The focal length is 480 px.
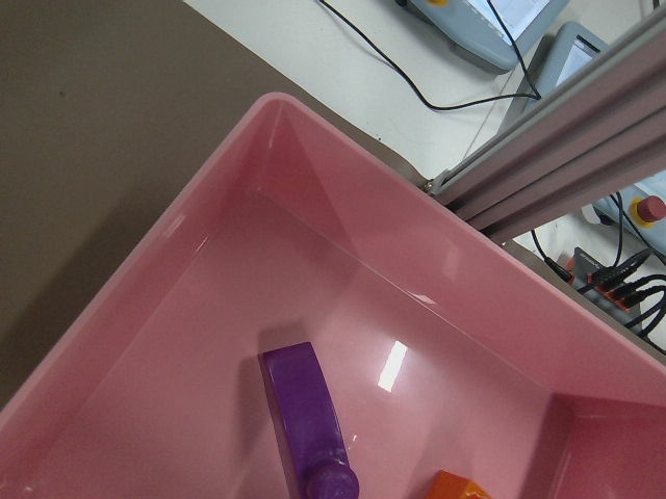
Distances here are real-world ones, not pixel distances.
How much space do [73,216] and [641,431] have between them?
0.392 m

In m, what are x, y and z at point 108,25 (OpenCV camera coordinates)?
(-0.161, -0.162, 0.345)

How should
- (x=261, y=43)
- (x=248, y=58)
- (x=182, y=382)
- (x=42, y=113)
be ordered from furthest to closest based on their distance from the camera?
(x=261, y=43)
(x=248, y=58)
(x=42, y=113)
(x=182, y=382)

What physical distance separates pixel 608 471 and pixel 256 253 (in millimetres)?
277

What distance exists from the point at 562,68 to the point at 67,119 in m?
0.544

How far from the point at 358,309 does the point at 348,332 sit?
1.8 cm

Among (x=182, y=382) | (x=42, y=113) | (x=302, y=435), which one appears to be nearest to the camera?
(x=302, y=435)

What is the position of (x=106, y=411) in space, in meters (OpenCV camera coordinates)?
(-0.131, 0.092, 0.278)

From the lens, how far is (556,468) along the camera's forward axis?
0.354 meters

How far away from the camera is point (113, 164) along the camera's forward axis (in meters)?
0.319

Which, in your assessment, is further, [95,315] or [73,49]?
[73,49]

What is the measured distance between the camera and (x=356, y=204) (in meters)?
0.297

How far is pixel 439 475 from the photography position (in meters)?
0.325

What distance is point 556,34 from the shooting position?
2.025 ft

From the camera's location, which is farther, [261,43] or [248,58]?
[261,43]

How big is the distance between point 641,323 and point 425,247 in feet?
1.079

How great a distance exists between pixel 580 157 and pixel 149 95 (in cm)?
28.0

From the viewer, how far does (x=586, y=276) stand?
514mm

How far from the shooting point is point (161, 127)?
13.23 inches

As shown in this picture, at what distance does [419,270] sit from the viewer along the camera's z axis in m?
0.323

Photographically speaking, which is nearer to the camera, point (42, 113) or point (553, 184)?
point (553, 184)

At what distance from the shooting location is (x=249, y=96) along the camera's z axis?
1.192ft

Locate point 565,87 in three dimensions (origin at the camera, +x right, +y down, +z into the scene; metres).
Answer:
(0.119, -0.085, 0.248)
